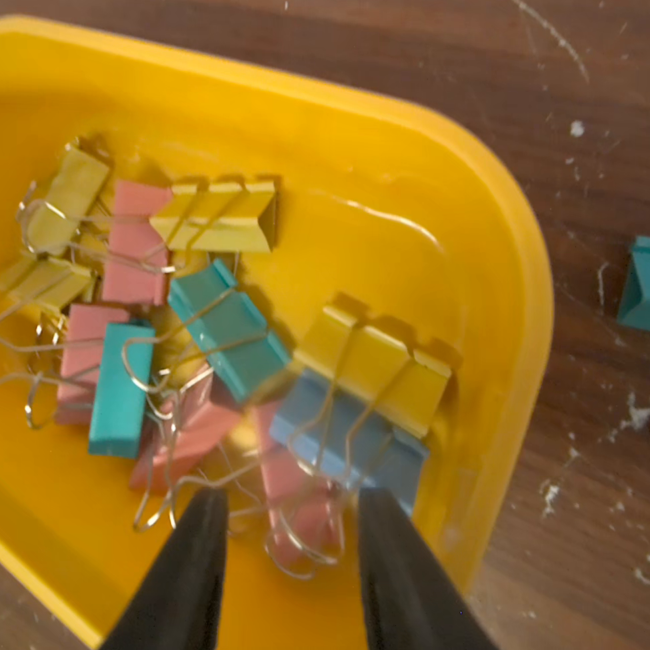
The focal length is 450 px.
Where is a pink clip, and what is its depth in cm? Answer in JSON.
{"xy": [133, 286], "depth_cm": 20.5}
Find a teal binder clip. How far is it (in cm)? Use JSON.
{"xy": [120, 400], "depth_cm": 18.9}
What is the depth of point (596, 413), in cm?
14.9
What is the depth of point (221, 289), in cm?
19.2
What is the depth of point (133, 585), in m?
0.144
